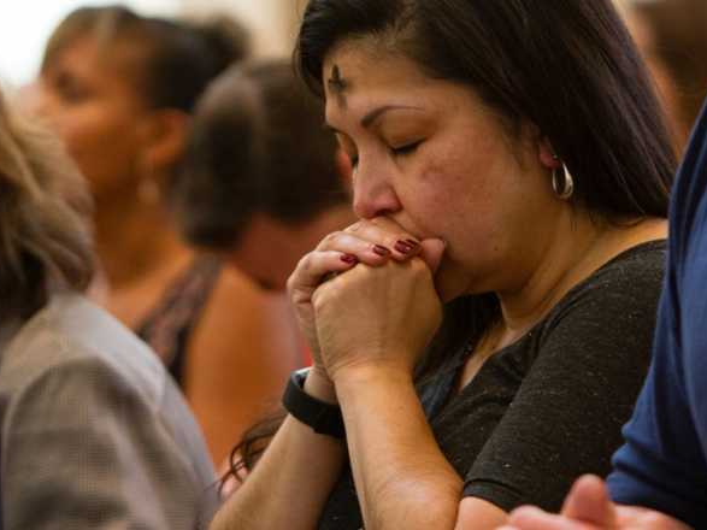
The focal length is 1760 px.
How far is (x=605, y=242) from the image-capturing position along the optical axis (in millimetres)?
1910

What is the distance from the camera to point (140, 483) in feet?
7.01

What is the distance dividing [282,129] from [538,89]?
188 centimetres

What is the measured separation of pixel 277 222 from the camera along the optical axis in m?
3.79

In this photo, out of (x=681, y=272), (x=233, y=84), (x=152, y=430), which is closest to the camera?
(x=681, y=272)

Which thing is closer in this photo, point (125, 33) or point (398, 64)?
point (398, 64)

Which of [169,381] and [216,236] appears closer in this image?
[169,381]

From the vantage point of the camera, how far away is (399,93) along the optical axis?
1.87m

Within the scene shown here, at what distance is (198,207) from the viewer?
3949 mm

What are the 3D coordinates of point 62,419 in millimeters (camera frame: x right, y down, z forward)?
(-351, 186, 2107)

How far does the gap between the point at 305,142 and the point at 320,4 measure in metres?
1.71

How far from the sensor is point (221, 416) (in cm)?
371

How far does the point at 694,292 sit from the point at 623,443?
0.91 feet

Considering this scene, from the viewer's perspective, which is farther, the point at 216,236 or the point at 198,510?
the point at 216,236

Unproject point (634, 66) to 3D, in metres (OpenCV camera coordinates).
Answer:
(0.31, -0.22, 1.95)

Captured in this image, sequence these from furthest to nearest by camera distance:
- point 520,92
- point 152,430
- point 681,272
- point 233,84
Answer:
point 233,84 → point 152,430 → point 520,92 → point 681,272

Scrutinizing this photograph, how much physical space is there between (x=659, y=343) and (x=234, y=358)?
2201 millimetres

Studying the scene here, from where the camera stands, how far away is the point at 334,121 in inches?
76.8

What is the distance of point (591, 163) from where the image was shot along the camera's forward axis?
6.22 feet

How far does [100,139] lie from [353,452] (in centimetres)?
252

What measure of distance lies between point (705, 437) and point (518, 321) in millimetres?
516

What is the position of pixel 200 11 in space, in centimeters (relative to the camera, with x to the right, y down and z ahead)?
(-52, -86, 594)

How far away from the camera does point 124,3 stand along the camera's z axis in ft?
14.9
